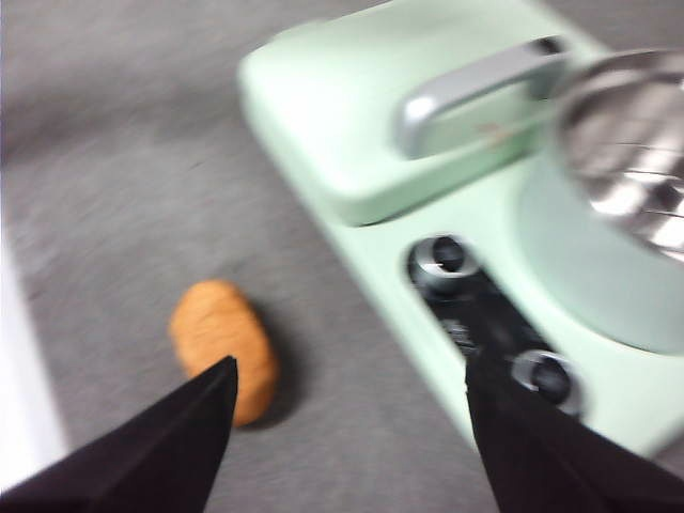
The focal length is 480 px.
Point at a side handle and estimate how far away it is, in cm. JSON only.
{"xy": [538, 61], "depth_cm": 29.5}
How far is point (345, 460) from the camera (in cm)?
28.9
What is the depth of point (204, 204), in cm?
38.6
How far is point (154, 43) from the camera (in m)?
0.487
